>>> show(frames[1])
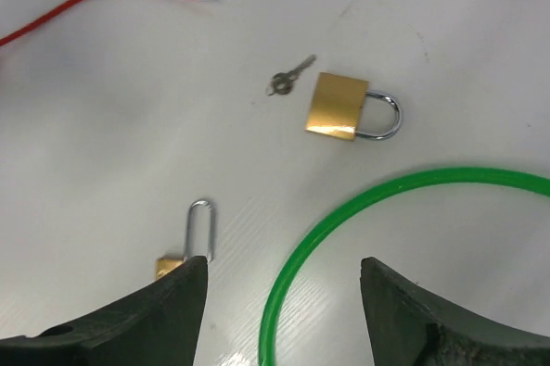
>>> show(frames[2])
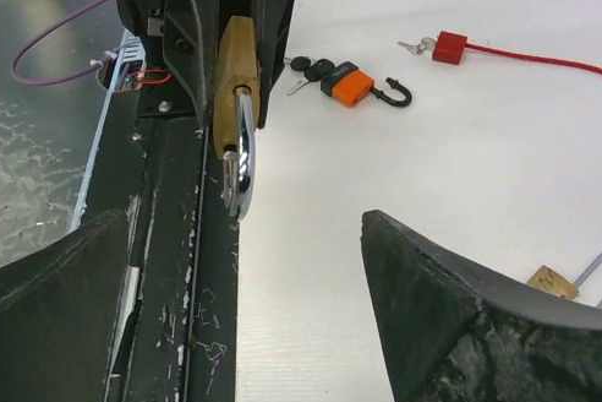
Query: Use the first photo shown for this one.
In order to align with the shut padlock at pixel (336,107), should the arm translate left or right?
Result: right
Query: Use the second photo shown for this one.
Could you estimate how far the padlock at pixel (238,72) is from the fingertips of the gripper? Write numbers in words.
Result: fifty-eight millimetres
